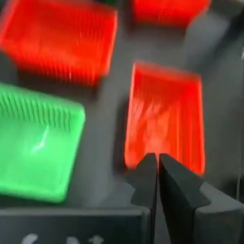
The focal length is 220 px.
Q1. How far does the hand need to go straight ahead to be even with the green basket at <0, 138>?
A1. 17.8 centimetres

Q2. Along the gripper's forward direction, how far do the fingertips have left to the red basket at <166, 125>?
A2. 25.3 centimetres

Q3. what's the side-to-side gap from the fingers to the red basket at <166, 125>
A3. 3.8 centimetres to the right

